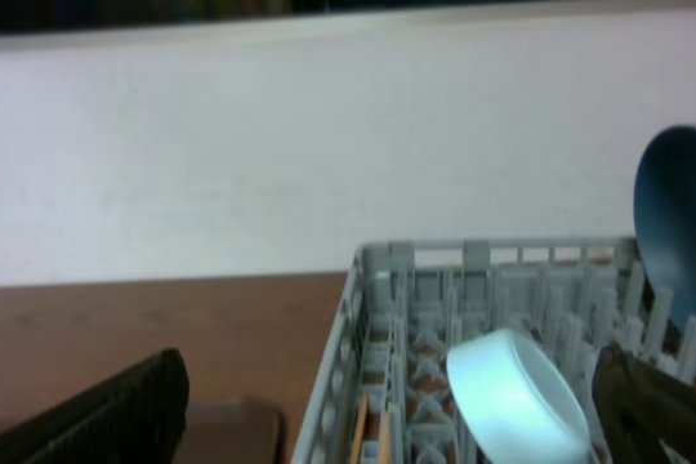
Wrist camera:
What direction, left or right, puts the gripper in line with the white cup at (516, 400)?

Confirmed: right.

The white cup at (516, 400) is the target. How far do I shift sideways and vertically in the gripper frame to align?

It's 3.5 inches right and 5.7 inches down.

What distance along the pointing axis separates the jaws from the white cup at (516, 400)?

5.2 inches more.

